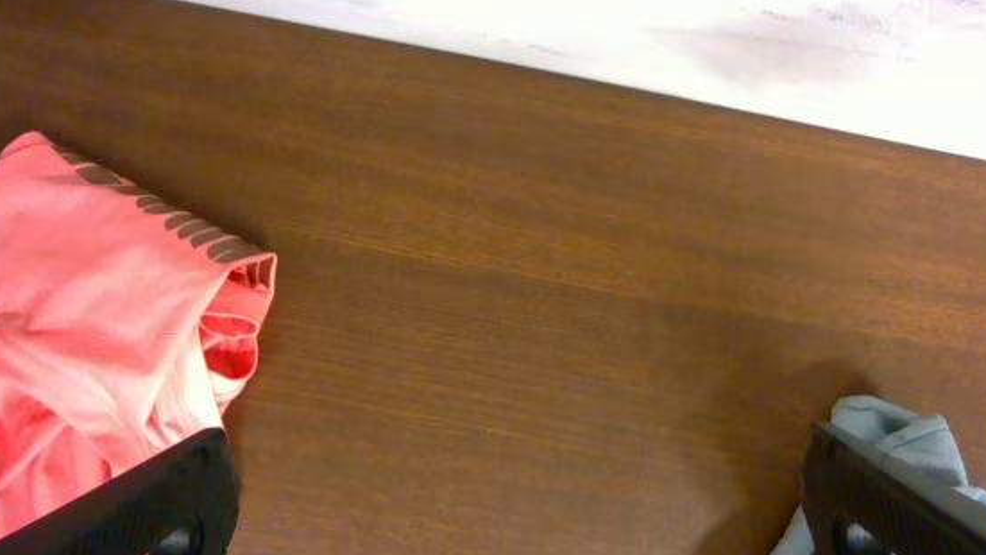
if the hand moves 40 centimeters straight ahead, does it still fall short of the salmon-pink cloth garment located at x=110, y=294
(yes/no) No
Compute the lateral displacement of the salmon-pink cloth garment located at x=110, y=294 from the center of the fingertips. In cm, please. Leave out the unit. Use signs: + is left. 21.3
